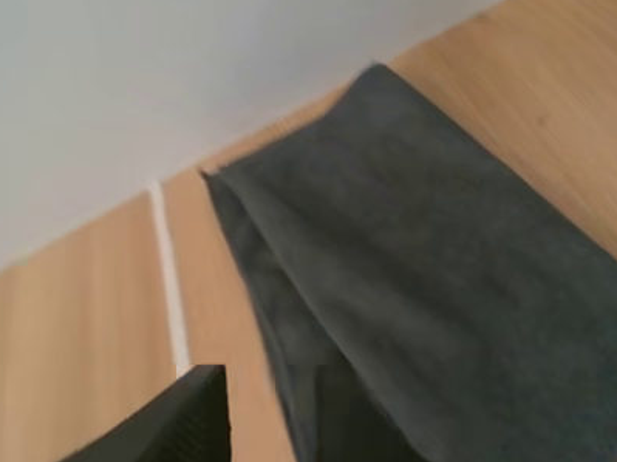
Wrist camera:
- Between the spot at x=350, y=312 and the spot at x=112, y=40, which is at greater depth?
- the spot at x=112, y=40
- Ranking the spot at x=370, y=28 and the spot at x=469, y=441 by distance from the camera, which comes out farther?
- the spot at x=370, y=28
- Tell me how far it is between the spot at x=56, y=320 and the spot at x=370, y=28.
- around 371 millimeters
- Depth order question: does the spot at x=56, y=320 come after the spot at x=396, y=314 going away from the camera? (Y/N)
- Y
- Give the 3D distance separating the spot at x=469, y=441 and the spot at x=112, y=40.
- around 383 millimeters
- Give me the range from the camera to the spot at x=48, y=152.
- around 525 millimeters
